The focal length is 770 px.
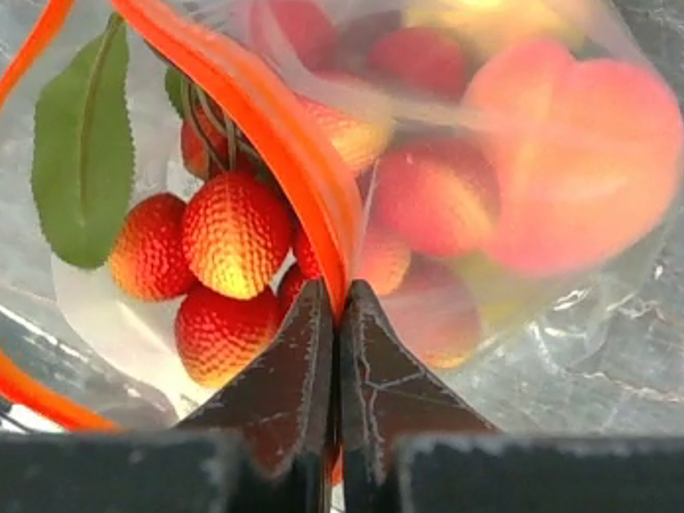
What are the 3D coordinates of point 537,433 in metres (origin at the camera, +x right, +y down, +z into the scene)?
(0.100, 0.090, 0.398)

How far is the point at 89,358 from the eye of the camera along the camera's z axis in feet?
1.407

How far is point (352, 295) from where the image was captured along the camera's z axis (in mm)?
135

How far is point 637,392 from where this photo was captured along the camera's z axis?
0.384m

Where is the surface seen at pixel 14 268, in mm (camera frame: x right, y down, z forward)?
(-179, 6, 422)

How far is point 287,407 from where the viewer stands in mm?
87

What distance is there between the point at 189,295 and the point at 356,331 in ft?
0.448

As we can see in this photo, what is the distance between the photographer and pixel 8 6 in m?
0.379

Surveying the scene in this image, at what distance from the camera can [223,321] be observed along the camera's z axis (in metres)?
0.239

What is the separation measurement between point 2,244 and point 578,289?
11.95 inches

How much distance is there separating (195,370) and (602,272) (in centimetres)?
21.4

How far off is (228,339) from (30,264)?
0.744 feet

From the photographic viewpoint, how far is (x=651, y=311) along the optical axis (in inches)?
14.60

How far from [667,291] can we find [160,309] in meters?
0.245

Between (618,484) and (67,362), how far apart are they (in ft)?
1.424

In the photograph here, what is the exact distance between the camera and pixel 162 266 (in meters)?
0.234

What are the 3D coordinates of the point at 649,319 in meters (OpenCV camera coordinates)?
(0.149, 0.030, 0.372)

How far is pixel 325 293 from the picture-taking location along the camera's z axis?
0.137 meters
